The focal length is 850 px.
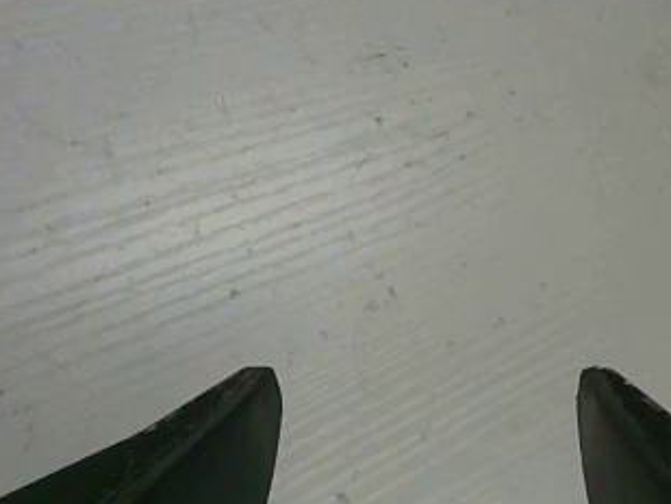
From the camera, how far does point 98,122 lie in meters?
0.22

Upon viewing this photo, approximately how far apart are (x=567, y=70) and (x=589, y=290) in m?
0.07

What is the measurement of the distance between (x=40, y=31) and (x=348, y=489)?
139mm

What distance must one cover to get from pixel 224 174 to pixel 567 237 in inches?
4.27

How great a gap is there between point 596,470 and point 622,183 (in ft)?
0.55

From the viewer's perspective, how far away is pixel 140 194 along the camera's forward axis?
8.74 inches

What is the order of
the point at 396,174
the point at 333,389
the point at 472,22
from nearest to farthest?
the point at 333,389
the point at 396,174
the point at 472,22

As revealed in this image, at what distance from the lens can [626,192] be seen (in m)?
0.28

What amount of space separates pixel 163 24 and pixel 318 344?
9.4 cm

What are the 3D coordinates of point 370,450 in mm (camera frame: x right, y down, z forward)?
(10, 53, 226)

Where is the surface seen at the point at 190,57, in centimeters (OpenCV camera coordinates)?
(-3.8, -5.1, 23.5)

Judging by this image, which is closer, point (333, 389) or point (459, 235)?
point (333, 389)

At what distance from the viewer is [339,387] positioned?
0.23 m

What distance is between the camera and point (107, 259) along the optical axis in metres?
0.22

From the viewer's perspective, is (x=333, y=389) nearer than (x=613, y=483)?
No

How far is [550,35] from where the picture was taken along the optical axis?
27.8 centimetres

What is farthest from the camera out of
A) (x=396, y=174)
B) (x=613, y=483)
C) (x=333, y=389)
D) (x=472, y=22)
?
(x=472, y=22)

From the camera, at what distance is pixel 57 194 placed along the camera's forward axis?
0.707 ft

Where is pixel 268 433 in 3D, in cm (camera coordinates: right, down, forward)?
(-1.1, 3.2, 14.8)

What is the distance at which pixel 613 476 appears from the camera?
113 mm

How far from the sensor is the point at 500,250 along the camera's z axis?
0.25 metres

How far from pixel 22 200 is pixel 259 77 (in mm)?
70

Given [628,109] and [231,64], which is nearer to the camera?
[231,64]
